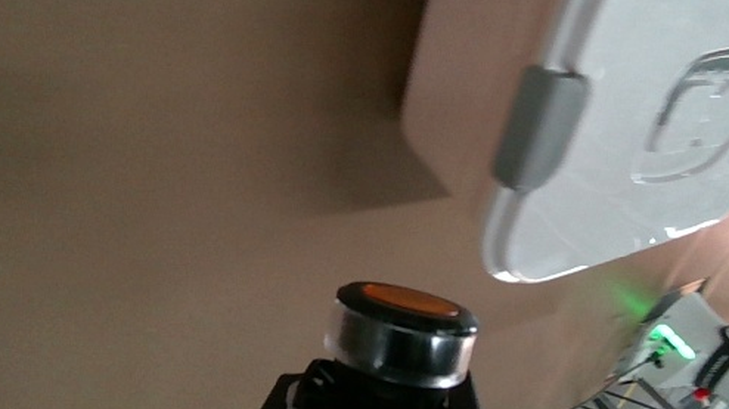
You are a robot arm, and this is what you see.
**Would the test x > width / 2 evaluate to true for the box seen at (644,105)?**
yes

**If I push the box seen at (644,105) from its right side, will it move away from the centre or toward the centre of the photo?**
toward the centre

